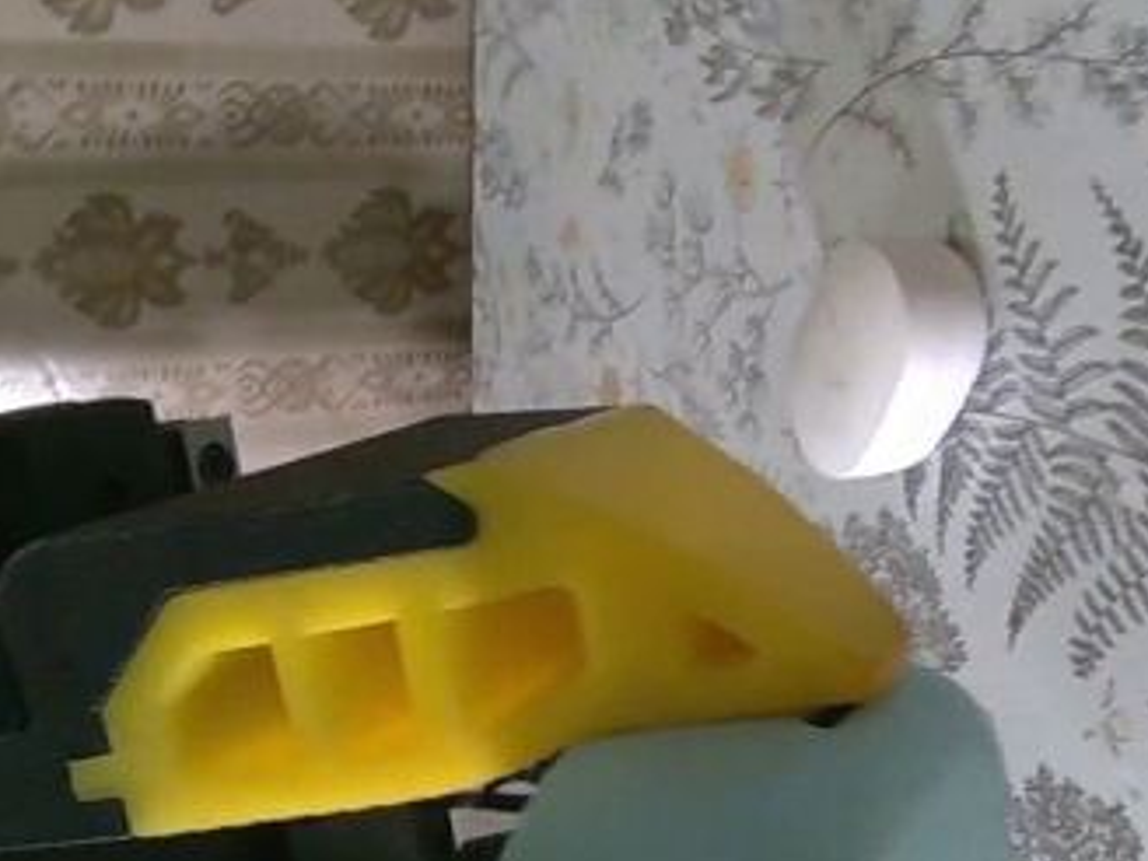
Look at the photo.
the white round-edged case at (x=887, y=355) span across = 44 millimetres
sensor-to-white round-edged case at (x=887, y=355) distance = 290 millimetres
